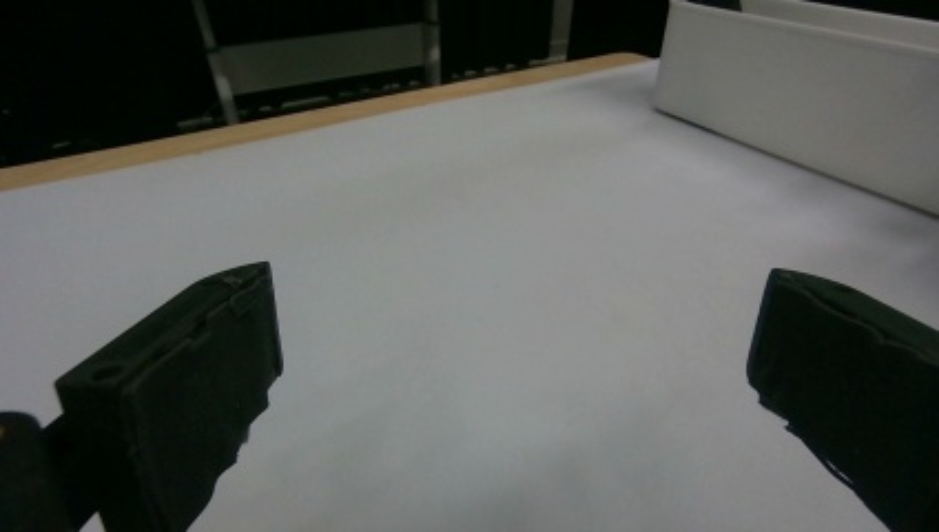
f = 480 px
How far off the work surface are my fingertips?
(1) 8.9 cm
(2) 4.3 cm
(1)
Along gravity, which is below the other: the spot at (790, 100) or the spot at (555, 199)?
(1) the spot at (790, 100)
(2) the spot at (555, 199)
(2)
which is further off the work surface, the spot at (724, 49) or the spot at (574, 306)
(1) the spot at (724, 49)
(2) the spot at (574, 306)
(1)
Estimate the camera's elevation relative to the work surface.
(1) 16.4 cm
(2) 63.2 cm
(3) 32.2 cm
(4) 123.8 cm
(1)
